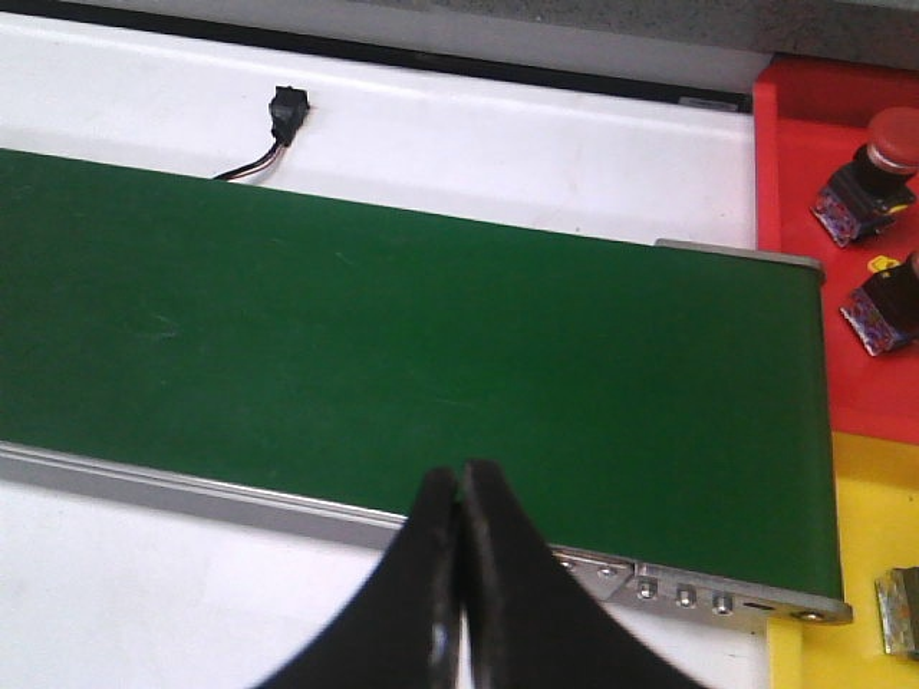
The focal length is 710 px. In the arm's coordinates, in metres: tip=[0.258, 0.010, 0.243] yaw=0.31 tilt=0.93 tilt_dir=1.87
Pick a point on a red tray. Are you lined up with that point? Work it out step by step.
Red tray: at (806, 187)
Spot straight below the gripper: (469, 663)
Gap right in the image ≈ 0.215 m
Gap up in the image ≈ 0.272 m
Image right, in the arm's axes = (cos(yaw), sin(yaw)) = (cos(0.31), sin(0.31)) = (0.952, 0.305)
Image up, in the arm's axes = (-sin(yaw), cos(yaw)) = (-0.305, 0.952)
Move = gap right × image right + gap up × image up = 0.215 × (0.952, 0.305) + 0.272 × (-0.305, 0.952) = (0.122, 0.325) m
Goal = tip + move = (0.258, 0.010) + (0.122, 0.325) = (0.380, 0.335) m
Distance to move = √(0.122² + 0.325²) = 0.347 m
Lined up (within 0.02 m)? 0.347 ≥ 0.02, so no
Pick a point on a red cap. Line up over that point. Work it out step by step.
Red cap: at (893, 137)
Spot straight below the gripper: (469, 663)
Gap right in the image ≈ 0.220 m
Gap up in the image ≈ 0.236 m
Image right, in the arm's axes = (cos(yaw), sin(yaw)) = (cos(0.31), sin(0.31)) = (0.952, 0.305)
Image up, in the arm's axes = (-sin(yaw), cos(yaw)) = (-0.305, 0.952)
Move = gap right × image right + gap up × image up = 0.220 × (0.952, 0.305) + 0.236 × (-0.305, 0.952) = (0.137, 0.292) m
Goal = tip + move = (0.258, 0.010) + (0.137, 0.292) = (0.395, 0.302) m
Distance to move = √(0.137² + 0.292²) = 0.323 m
Already lined up (within 0.02 m)? 0.323 ≥ 0.02, so no
